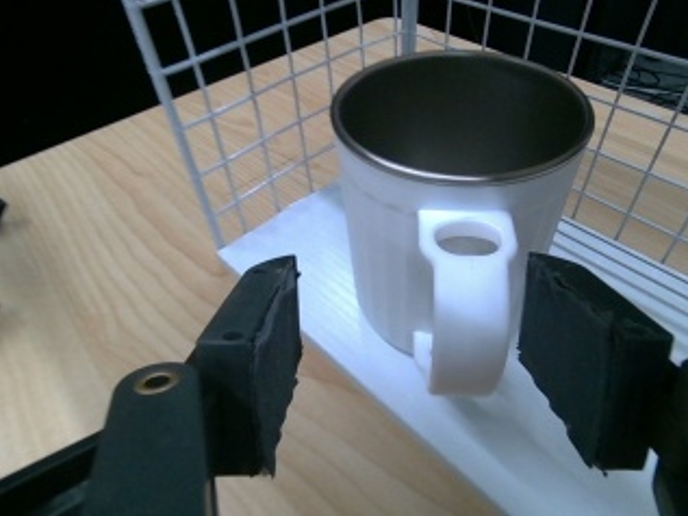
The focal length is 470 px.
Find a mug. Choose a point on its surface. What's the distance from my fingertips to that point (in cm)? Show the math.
Where the fingertips would meet: pixel (409, 283), depth ≈ 11.2 cm
Mug: pixel (432, 202), depth ≈ 14.7 cm
Forward = object depth - fingertip depth = 14.7 - 11.2 = 3.5 cm
Right of the fingertips ≈ 1.0 cm
Down from the fingertips ≈ -2.3 cm
Straight-line distance = √(forward² + right² + down²) = √(3.5² + 1.0² + (-2.3)²) = 4.3 cm
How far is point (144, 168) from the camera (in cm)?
34.8
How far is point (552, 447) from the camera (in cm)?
18.2
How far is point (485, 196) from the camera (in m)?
0.144
